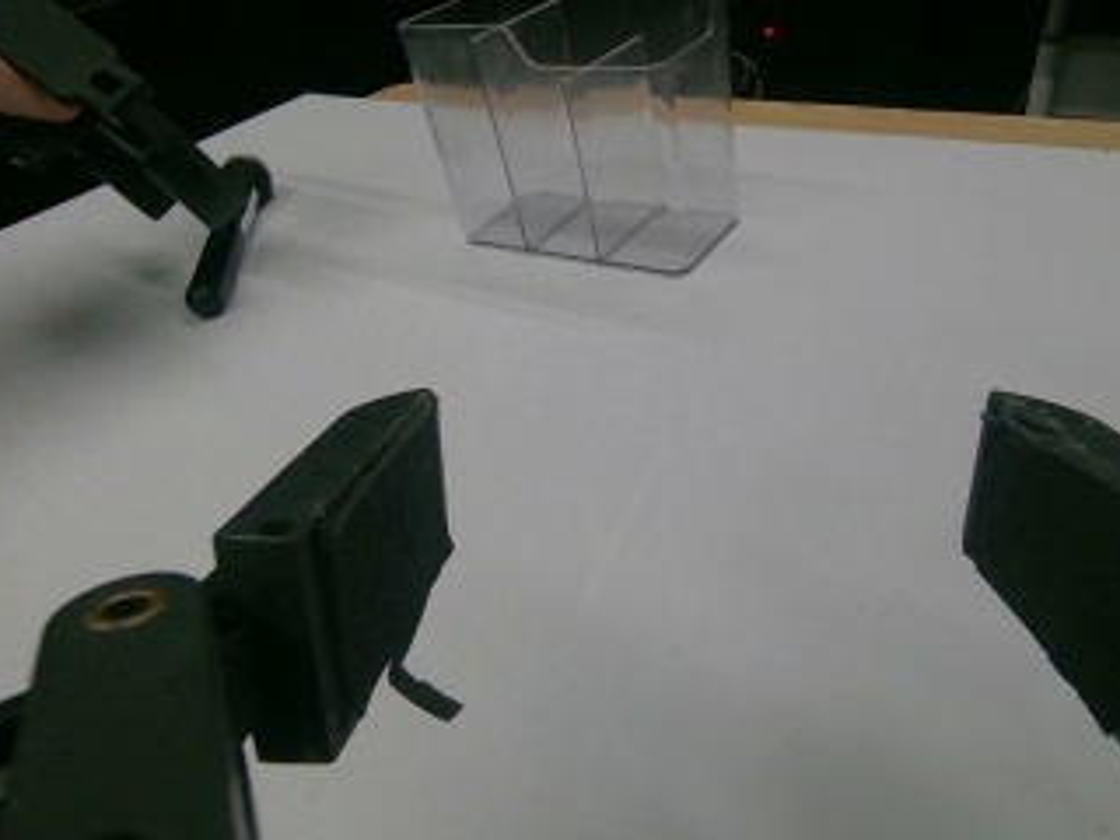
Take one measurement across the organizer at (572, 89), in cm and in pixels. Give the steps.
True size ≈ 13.3 cm
Edge pixels: (435, 136), (733, 136)
Size in the image = 733 − 435 = 298 px
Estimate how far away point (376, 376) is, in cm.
30.0
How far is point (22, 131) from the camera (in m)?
0.32
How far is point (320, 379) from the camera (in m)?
0.30
